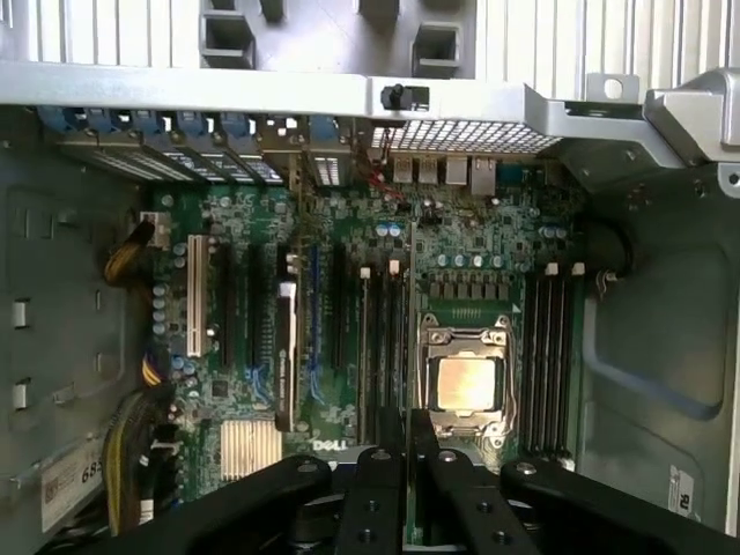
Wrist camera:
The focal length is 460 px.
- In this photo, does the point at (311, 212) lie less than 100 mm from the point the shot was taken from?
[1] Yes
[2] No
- 2
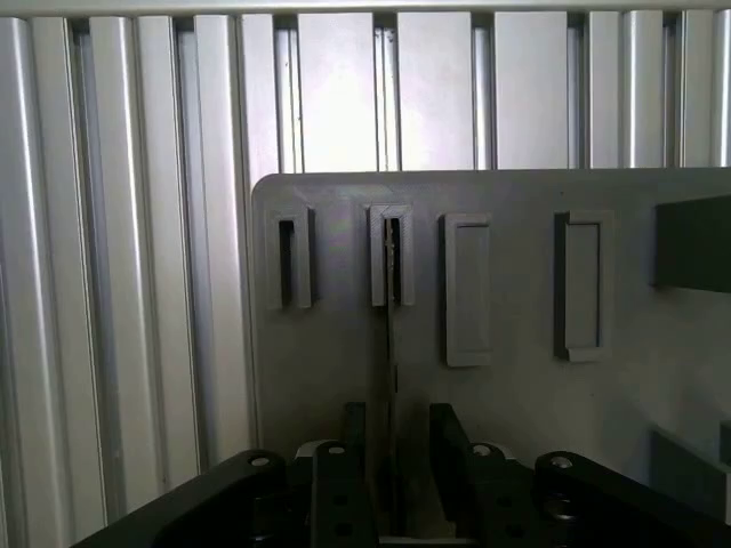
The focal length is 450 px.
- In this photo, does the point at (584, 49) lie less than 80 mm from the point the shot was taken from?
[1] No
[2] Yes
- 1
